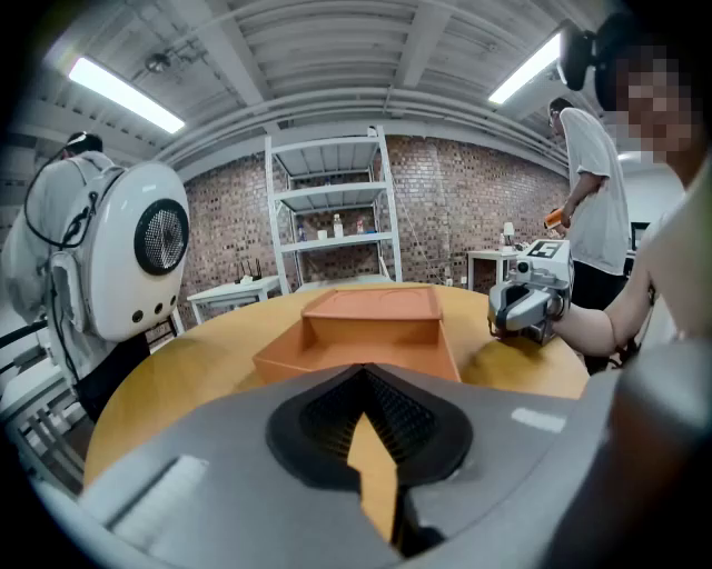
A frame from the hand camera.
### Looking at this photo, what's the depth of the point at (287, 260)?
~182 cm

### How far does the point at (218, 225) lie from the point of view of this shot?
~170 cm

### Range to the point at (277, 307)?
~61 cm

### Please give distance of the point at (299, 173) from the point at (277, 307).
~168 cm

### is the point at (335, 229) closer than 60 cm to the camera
no

